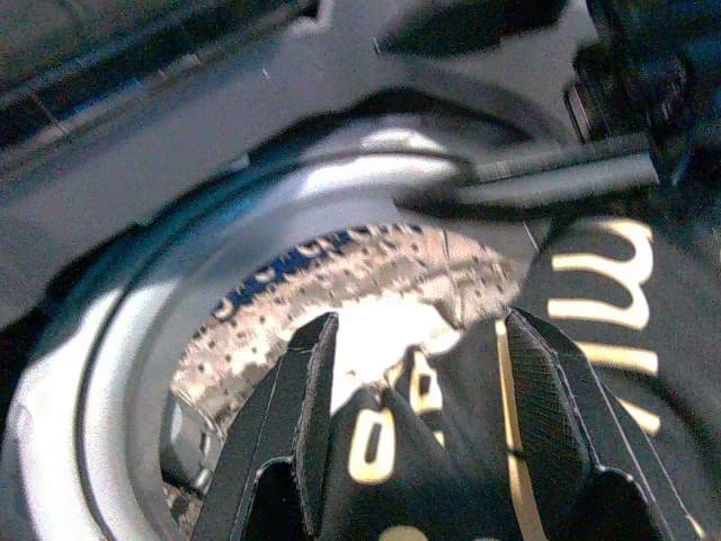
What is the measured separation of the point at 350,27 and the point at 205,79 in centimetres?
11.0

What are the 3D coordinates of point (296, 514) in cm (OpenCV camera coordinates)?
(-1.0, 3.9, 7.0)

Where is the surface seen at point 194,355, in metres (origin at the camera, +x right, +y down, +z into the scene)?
(-0.170, 0.093, 0.466)

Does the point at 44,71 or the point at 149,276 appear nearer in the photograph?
the point at 44,71

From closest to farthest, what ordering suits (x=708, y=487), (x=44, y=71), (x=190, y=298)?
(x=708, y=487) → (x=44, y=71) → (x=190, y=298)

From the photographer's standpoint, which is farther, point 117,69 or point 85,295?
point 85,295

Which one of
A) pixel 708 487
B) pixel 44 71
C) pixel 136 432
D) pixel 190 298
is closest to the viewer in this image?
pixel 708 487

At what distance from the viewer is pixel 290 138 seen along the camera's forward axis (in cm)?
37.8

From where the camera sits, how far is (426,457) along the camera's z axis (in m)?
0.10

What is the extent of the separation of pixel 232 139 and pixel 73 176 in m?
0.10

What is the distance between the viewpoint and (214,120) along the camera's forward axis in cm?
31.1

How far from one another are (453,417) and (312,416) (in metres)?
0.04

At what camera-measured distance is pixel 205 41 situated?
29.7 centimetres

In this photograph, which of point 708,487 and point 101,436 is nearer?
point 708,487

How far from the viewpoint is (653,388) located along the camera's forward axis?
10.3cm

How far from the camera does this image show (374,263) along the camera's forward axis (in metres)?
0.55

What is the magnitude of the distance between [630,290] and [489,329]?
0.127ft

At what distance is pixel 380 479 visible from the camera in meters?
0.10

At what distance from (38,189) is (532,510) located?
297 mm

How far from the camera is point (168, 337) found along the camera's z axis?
386 mm

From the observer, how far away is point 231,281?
433 mm

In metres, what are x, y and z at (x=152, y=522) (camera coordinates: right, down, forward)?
(-0.128, 0.160, 0.280)

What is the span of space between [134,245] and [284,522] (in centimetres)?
34.2
